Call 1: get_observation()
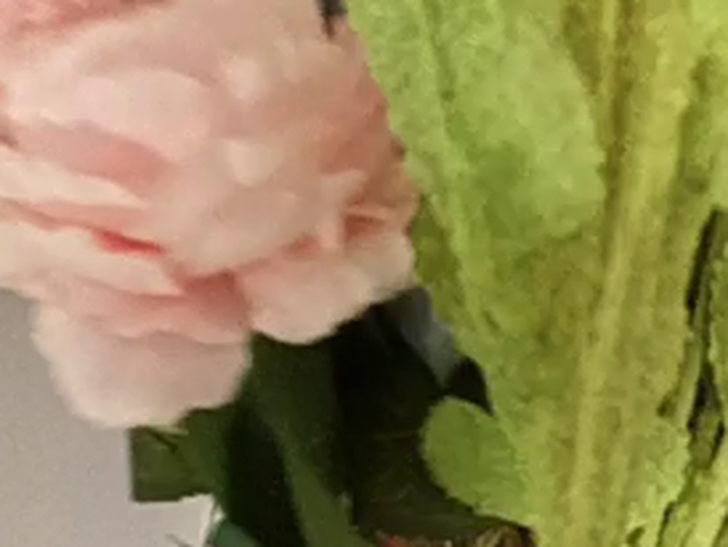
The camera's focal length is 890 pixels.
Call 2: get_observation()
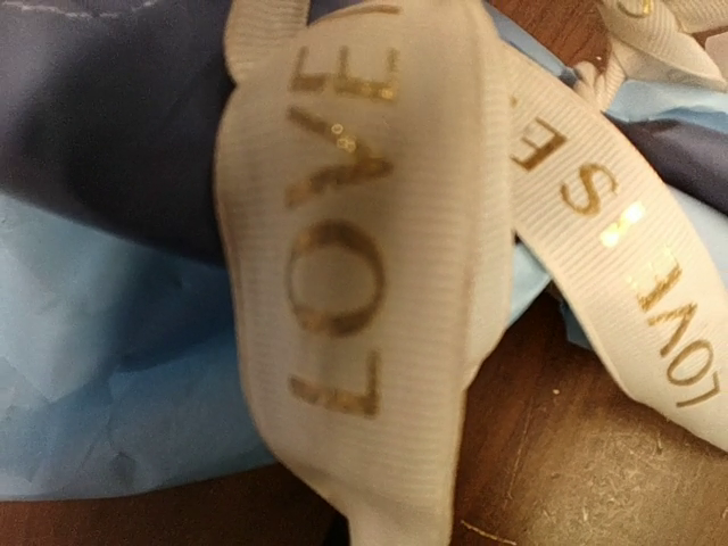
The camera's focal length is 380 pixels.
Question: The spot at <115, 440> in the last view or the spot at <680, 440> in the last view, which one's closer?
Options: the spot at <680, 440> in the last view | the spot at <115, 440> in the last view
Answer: the spot at <115, 440> in the last view

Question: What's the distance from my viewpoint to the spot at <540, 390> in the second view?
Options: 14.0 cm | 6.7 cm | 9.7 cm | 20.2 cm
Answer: 9.7 cm

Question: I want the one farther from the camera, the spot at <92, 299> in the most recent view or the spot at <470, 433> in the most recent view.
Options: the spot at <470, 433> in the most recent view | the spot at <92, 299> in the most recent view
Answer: the spot at <470, 433> in the most recent view

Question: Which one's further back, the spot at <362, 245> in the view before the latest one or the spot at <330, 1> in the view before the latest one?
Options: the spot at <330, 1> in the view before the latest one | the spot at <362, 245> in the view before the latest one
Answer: the spot at <330, 1> in the view before the latest one

